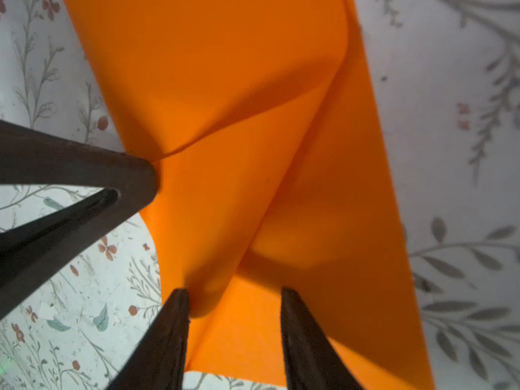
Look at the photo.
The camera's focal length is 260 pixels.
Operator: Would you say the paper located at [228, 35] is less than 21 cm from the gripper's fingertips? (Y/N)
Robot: Y
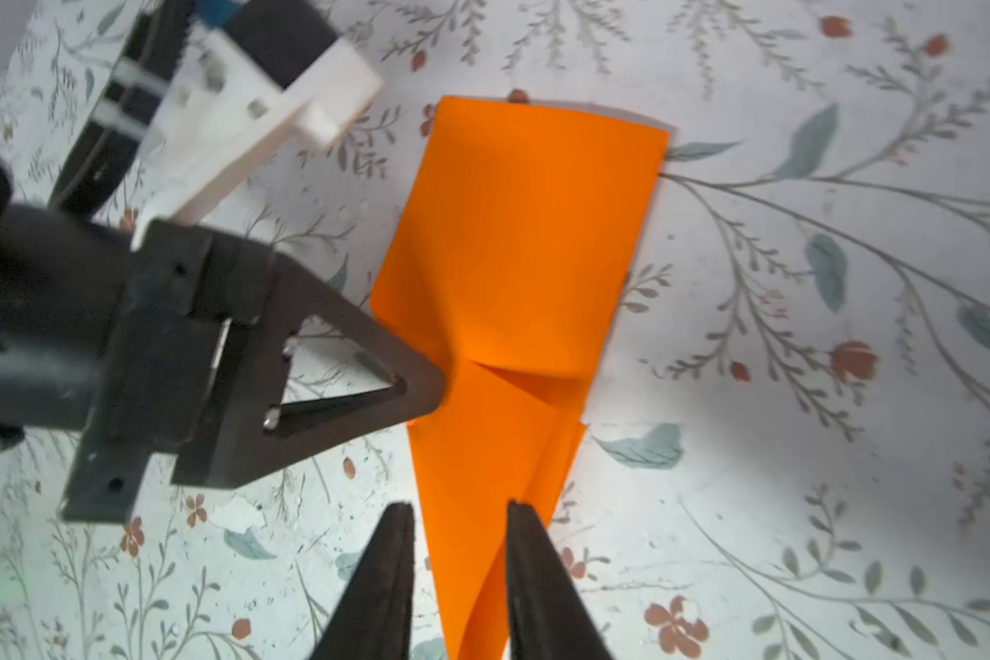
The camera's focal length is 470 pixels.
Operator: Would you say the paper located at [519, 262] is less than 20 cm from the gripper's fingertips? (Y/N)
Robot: Y
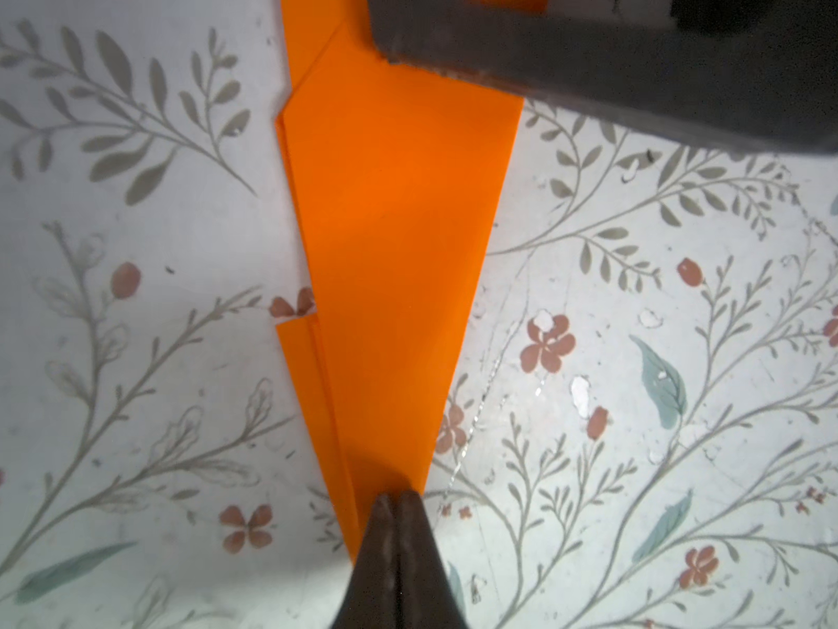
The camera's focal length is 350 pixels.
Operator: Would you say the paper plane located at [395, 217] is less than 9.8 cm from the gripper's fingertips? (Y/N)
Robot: Y
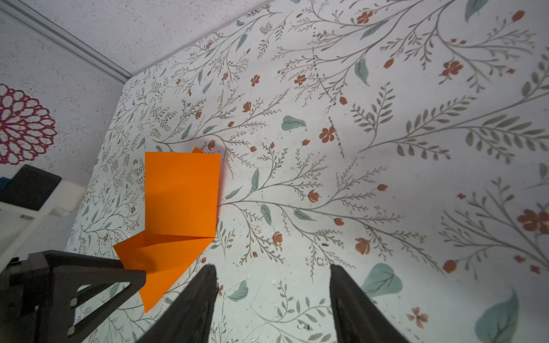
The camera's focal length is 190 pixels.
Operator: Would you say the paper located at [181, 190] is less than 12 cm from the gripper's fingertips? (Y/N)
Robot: N
